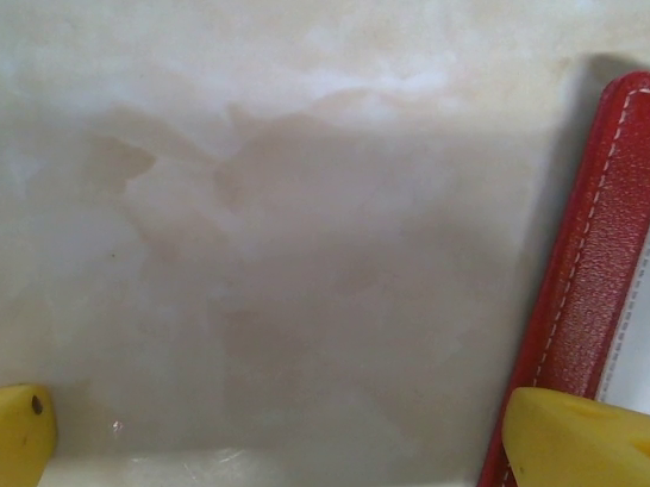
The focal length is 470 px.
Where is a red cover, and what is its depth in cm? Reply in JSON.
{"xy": [619, 180], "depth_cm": 8.5}
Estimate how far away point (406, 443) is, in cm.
9.8
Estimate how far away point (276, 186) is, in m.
0.089
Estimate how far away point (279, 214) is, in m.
0.090
